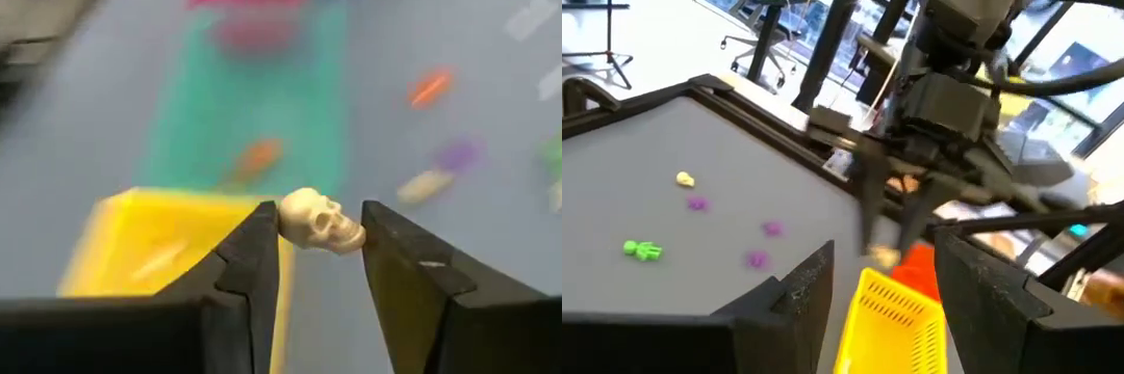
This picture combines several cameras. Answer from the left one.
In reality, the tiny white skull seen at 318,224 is 14 mm wide.
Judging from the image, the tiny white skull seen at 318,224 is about 24 mm long.
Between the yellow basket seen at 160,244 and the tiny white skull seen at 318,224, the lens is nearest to the tiny white skull.
